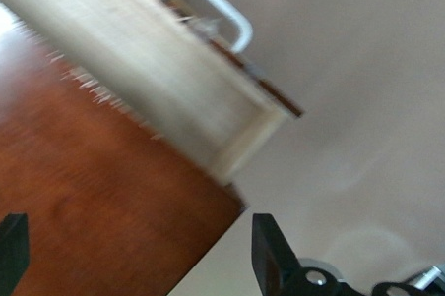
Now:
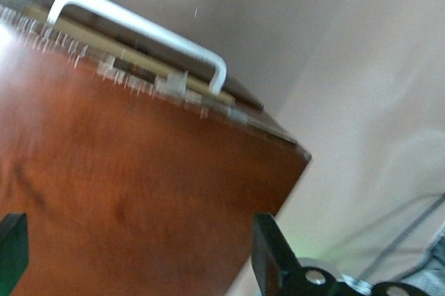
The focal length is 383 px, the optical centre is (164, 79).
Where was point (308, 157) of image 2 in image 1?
[244, 207]
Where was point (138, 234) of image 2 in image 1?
[67, 238]
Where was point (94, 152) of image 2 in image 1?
[48, 146]
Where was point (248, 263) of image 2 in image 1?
out of view
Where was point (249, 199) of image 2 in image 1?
[180, 231]
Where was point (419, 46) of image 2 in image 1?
[377, 142]
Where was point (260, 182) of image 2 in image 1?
[194, 217]
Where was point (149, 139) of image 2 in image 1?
[102, 147]
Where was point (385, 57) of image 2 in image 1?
[344, 144]
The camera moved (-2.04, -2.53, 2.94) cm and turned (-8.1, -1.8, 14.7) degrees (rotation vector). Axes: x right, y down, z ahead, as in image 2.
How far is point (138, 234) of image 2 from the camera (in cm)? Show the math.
Match in image 1: (67, 238)
Lens distortion: small
With the camera's turn undone = (67, 238) rotated by (8.1, 1.8, -14.7) degrees = (118, 194)
Disparity in y = 194 − 234 = -40 px
Pixels from centre = 194 − 79 = 115 px
Depth = (focal length × move down − pixels from centre × move ahead) / disparity = (383 × (-2.53) − 115 × 2.94) / (-40) = (-968.99 − 338.1) / (-40) = -1307.09 / (-40) = 32.7 cm
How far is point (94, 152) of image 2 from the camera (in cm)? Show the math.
Match in image 1: (48, 146)
Lens distortion: small
With the camera's turn undone = (48, 146) rotated by (8.1, 1.8, -14.7) degrees = (76, 116)
Disparity in y = 116 − 152 = -36 px
Pixels from centre = 116 − 79 = 37 px
Depth = (focal length × move down − pixels from centre × move ahead) / disparity = (383 × (-2.53) − 37 × 2.94) / (-36) = (-968.99 − 108.78) / (-36) = -1077.77 / (-36) = 29.9 cm
